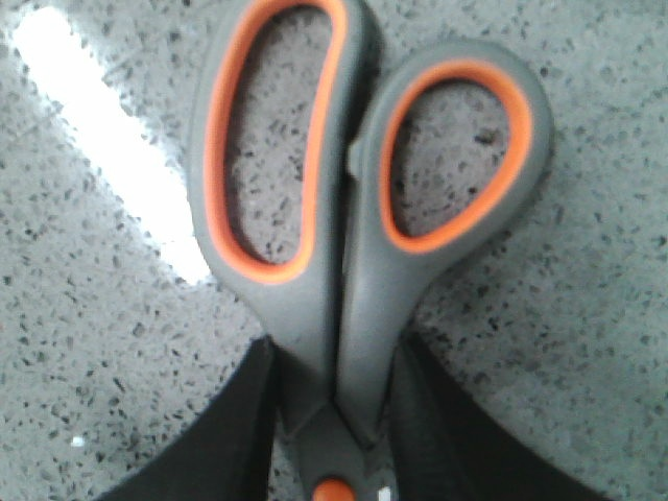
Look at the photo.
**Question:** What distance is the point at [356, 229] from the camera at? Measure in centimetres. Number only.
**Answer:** 11.2

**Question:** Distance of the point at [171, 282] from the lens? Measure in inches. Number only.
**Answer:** 4.8

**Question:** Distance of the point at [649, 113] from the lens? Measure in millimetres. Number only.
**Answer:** 124

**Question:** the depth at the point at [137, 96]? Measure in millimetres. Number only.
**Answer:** 118

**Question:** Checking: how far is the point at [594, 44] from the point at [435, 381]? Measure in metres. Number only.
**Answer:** 0.088

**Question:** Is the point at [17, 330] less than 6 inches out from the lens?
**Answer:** yes

